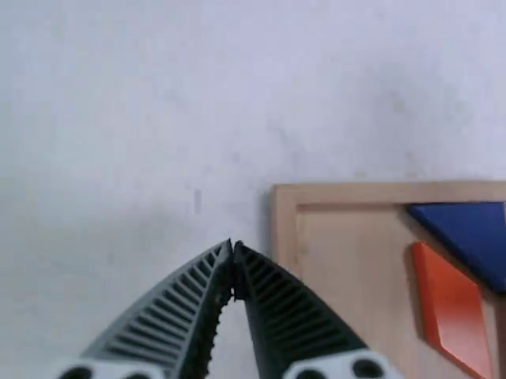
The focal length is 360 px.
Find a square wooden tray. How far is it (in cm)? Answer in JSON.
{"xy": [343, 237], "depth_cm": 16.3}
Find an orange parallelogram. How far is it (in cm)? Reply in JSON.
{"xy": [451, 296], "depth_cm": 16.0}
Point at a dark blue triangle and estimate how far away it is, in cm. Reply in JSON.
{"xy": [470, 228], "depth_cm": 16.5}
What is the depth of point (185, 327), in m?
0.088
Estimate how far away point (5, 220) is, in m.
0.148
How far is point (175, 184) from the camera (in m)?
0.158
